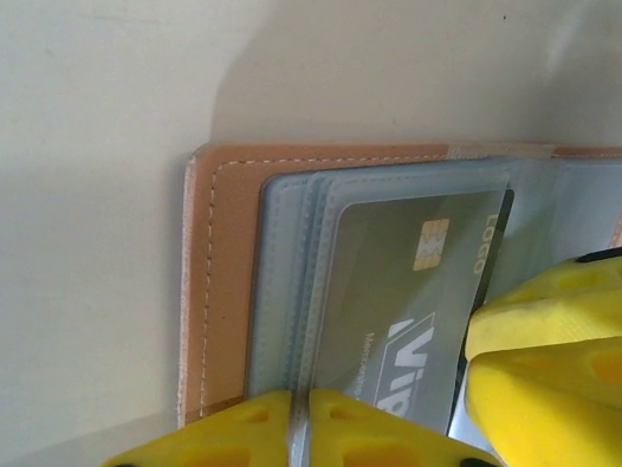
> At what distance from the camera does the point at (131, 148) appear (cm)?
6 centimetres
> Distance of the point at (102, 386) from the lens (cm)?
7 centimetres
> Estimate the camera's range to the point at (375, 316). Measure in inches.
4 inches
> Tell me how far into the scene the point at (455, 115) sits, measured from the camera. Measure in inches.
4 inches
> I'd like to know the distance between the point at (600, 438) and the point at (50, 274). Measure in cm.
9 centimetres
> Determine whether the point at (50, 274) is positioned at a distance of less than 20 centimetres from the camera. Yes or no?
yes
